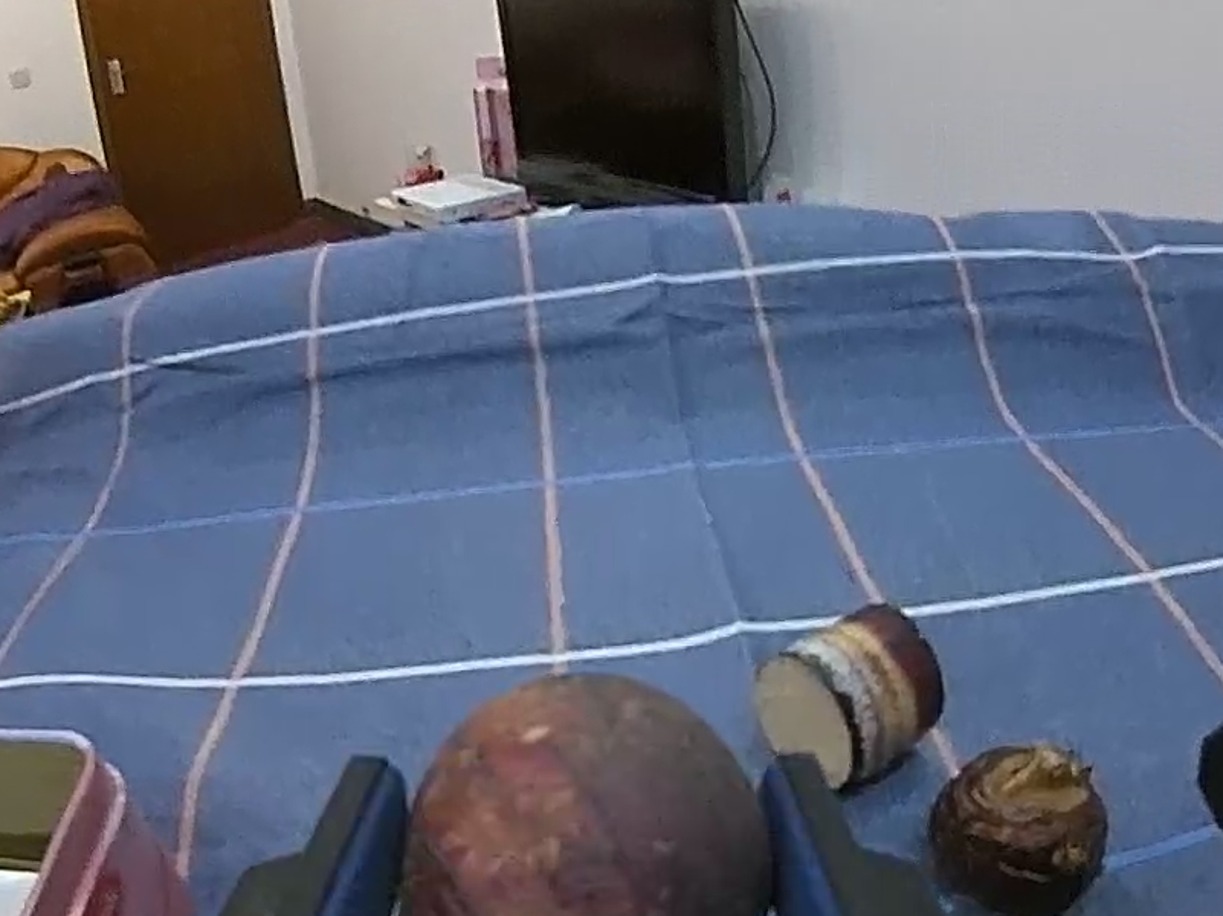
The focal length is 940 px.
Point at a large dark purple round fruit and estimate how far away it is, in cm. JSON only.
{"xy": [584, 864], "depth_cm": 9.6}
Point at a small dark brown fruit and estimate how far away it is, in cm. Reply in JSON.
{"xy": [1016, 832], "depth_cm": 15.8}
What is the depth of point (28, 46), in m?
3.064
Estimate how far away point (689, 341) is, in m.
0.354
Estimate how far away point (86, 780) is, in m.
0.152
